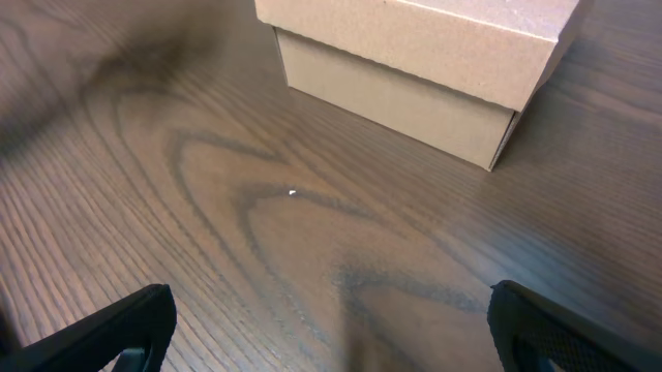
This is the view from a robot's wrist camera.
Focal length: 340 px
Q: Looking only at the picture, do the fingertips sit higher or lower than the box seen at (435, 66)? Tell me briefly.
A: The fingertips are lower in the picture.
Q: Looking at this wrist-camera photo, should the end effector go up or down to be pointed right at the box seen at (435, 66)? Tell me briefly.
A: Looks like up.
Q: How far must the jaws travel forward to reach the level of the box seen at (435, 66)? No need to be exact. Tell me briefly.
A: Looks like 13 cm.
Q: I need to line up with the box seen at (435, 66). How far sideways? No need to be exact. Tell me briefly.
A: Looks like 6 cm to the right.
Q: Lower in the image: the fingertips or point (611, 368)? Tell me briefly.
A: Point (611, 368) is lower in the image.
